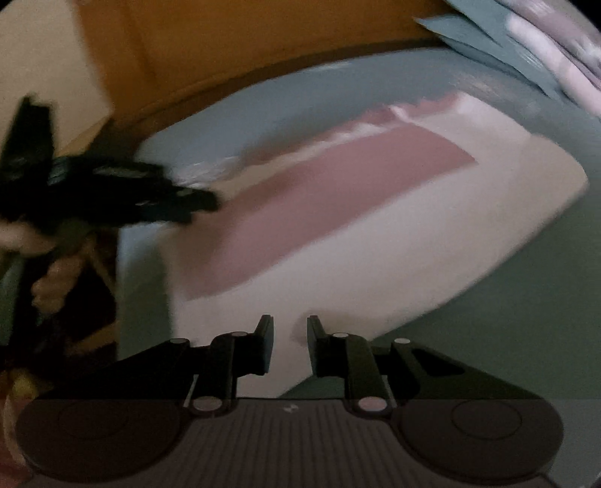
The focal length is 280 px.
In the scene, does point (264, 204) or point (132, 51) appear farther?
point (132, 51)

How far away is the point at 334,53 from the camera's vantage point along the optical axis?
21.94 inches

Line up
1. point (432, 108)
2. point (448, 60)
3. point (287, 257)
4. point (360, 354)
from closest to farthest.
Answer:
point (360, 354)
point (287, 257)
point (432, 108)
point (448, 60)

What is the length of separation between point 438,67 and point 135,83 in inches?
27.42

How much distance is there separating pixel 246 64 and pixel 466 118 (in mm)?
490

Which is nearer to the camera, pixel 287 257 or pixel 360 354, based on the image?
pixel 360 354

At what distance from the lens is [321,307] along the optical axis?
0.19 meters

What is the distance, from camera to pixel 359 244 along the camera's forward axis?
0.21 m

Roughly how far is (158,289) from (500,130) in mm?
451

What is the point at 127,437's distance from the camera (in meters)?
0.04

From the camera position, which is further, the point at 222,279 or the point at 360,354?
the point at 222,279

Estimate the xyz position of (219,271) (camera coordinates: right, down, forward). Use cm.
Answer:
(-6.2, 1.0, 23.3)

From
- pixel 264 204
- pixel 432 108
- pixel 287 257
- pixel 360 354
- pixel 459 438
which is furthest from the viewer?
pixel 432 108

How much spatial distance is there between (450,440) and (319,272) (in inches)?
6.73

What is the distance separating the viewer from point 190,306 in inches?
8.65

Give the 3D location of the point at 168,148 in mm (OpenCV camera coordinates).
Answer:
(-250, -228, 497)

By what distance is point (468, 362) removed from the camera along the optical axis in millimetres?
155

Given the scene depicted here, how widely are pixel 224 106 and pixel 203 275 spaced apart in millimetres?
489

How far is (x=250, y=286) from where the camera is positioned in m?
0.22

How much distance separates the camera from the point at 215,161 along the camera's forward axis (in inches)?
16.18

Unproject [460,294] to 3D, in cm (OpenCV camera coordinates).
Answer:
(12.9, 2.6, 18.5)

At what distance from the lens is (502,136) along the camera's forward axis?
0.835 feet

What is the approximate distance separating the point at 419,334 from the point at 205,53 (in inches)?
25.98
